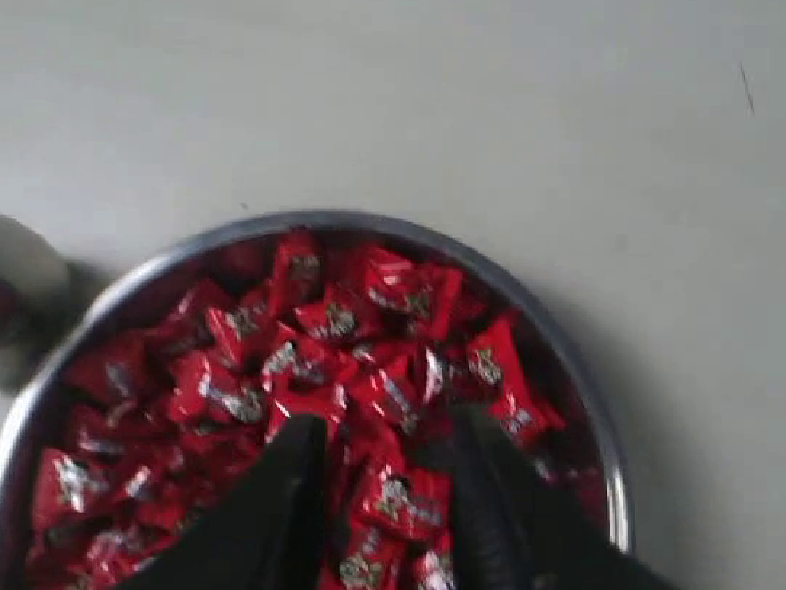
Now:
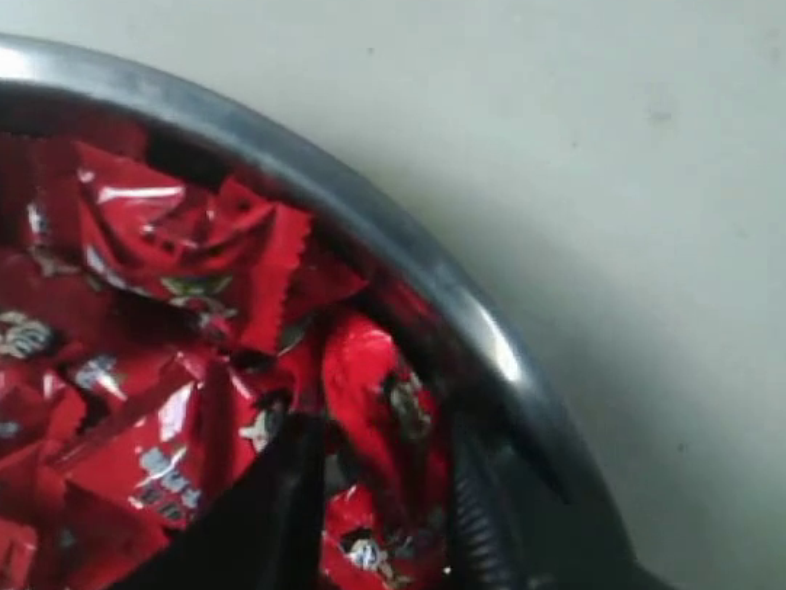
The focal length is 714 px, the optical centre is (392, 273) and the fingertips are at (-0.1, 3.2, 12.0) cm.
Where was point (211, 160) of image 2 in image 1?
[422, 252]
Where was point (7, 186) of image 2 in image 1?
[338, 269]
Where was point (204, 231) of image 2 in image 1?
[419, 279]
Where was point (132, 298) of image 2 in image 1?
[387, 312]
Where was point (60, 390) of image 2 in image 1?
[346, 360]
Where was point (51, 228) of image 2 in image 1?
[354, 283]
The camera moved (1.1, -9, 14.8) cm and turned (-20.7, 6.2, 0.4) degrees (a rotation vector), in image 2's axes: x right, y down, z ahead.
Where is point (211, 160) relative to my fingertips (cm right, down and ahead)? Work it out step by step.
In image 1: (422, 252)
Lens distortion: small
With the camera's turn undone = (422, 252) rotated by (20.7, -6.2, -0.4) degrees = (342, -22)
Shift in y = -22 - 160 = -182 px
Pixels from centre = -22 - 273 = -295 px
Depth = (focal length · move down - pixels from centre · move ahead) / shift = (714 · (-9) - (-295) · 14.8) / (-182) = (-6426 - (-4366)) / (-182) = -2060 / (-182) = 11.3 cm
Right of the camera = (x - centre x) · depth / focal length = (211 - 392) · 11.3 / 714 = -2.9 cm
Down from the camera = (y - centre y) · depth / focal length = (160 - 273) · 11.3 / 714 = -1.8 cm
Offset = (right, down, depth) - fingertips = (-2.9, -1.8, 11.3) - (-0.1, 3.2, 12.0) = (-2.8, -5.0, -0.7) cm
Between the fingers? no
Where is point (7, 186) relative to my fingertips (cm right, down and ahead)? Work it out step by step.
In image 1: (338, 269)
Lens distortion: small
With the camera's turn undone = (338, 269) rotated by (20.7, -6.2, -0.4) degrees = (251, -3)
Shift in x = 251 - 7 = 244 px
Pixels from centre = 251 - 392 = -141 px
Depth = (focal length · move right - pixels from centre · move ahead) / shift = (714 · 1.1 - (-141) · 14.8) / 244 = (785.4 - (-2086.8)) / 244 = 2872.2 / 244 = 11.8 cm
Right of the camera = (x - centre x) · depth / focal length = (7 - 392) · 11.8 / 714 = -6.4 cm
Down from the camera = (y - centre y) · depth / focal length = (186 - 273) · 11.8 / 714 = -1.4 cm
Offset = (right, down, depth) - fingertips = (-6.4, -1.4, 11.8) - (-0.1, 3.2, 12.0) = (-6.3, -4.6, -0.2) cm
Between the fingers? no
